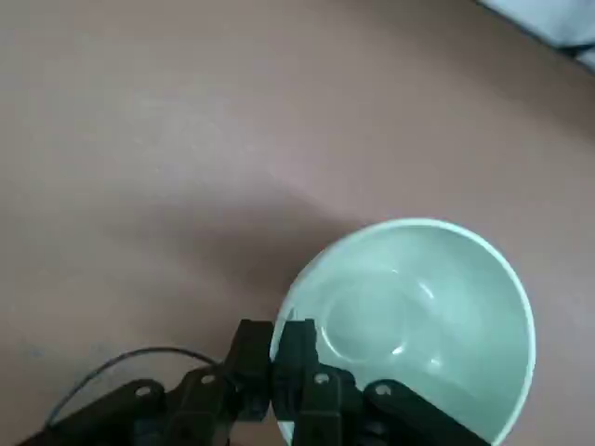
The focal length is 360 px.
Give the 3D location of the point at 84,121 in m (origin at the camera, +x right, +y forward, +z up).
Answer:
(-0.128, 0.212, 0.063)

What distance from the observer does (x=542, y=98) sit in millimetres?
242

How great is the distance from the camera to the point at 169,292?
22.3 centimetres

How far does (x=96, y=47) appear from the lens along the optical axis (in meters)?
0.210

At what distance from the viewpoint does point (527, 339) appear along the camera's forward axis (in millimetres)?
149

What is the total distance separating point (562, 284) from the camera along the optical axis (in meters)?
0.253

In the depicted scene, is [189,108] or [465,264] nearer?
[465,264]

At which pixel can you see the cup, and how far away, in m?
(419, 306), 0.182 m

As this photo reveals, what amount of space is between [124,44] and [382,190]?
0.181 m

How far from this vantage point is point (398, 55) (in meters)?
0.230

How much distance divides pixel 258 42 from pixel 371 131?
3.50 inches

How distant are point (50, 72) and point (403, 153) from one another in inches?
8.62

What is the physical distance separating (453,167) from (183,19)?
0.193 m

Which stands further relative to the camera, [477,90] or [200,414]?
[477,90]

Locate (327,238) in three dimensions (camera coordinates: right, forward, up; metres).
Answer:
(0.018, 0.232, -0.007)

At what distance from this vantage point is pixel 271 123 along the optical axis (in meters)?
0.224

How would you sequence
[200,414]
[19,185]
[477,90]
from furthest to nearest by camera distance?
[477,90] > [19,185] > [200,414]

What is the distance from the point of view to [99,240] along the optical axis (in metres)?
0.217
